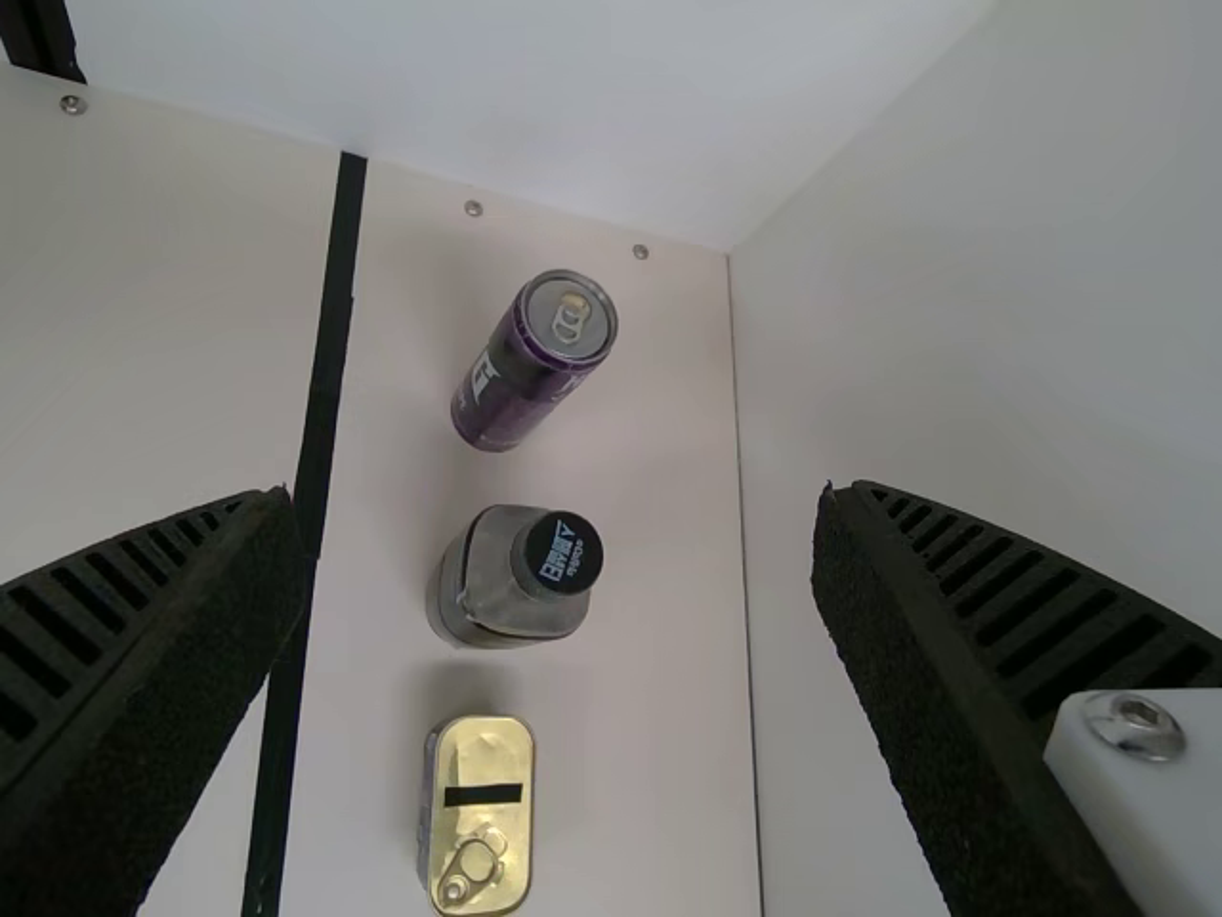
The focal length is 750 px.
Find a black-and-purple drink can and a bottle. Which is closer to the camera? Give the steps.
Black-and-purple drink can: pixel (558, 329), depth ≈ 38.9 cm
Bottle: pixel (510, 583), depth ≈ 35.0 cm
Comparison: 35.0 < 38.9
Closer: bottle
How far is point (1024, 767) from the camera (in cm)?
6.3
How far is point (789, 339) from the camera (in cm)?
56.1
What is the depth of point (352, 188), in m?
0.53
